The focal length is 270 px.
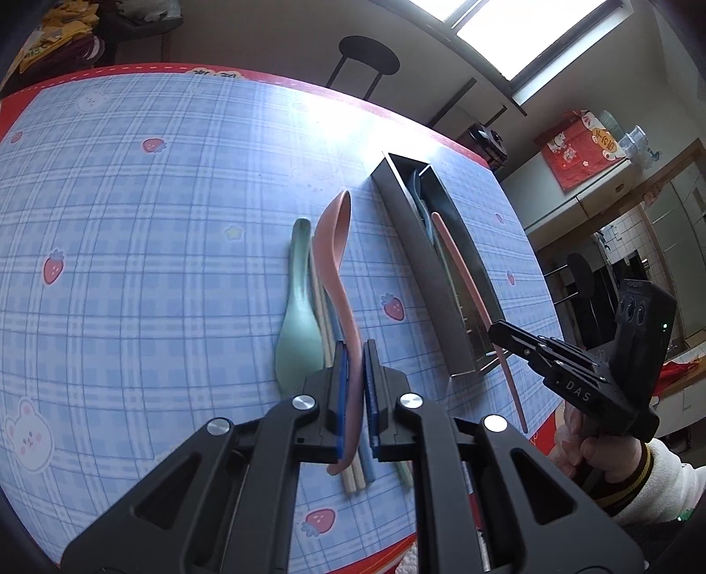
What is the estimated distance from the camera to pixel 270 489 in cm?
4.2

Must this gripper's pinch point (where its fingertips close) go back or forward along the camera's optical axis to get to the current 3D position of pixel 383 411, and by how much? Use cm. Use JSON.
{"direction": "back", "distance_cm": 5.7}

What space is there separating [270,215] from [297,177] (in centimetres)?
6.6

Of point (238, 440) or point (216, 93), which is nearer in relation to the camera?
point (238, 440)

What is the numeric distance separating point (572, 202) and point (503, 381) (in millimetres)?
1676

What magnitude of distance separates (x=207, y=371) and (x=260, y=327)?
5.3 cm

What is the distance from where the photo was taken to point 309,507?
15.2 cm

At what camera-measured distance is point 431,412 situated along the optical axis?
0.227 ft

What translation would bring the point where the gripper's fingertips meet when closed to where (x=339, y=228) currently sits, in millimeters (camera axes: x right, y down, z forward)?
(-7, -64, 15)

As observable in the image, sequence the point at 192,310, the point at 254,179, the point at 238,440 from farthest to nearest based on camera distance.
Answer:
the point at 254,179, the point at 192,310, the point at 238,440

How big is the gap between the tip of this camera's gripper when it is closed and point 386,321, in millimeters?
132

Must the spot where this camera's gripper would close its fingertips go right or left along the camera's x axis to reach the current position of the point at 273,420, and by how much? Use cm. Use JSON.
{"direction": "left", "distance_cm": 2.2}

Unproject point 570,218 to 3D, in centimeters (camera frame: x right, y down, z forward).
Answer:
(153.8, -46.1, 143.2)

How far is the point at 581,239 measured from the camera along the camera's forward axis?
170.2 cm

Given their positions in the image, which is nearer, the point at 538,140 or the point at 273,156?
the point at 273,156

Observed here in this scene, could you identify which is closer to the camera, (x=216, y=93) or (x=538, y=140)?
(x=216, y=93)

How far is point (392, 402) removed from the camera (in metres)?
0.078

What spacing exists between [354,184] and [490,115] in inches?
61.97

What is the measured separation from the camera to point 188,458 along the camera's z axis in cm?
4.7

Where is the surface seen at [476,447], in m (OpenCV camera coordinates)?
(0.034, 0.046, 0.060)

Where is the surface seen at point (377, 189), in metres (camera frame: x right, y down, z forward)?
(0.032, -0.122, 0.338)

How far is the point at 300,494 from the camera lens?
6.09 inches

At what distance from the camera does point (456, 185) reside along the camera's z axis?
472 millimetres

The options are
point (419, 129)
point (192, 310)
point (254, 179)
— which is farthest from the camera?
point (419, 129)

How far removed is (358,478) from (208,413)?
0.124 metres

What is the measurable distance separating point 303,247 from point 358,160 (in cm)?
18.4

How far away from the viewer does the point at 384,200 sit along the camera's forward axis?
33.0 centimetres
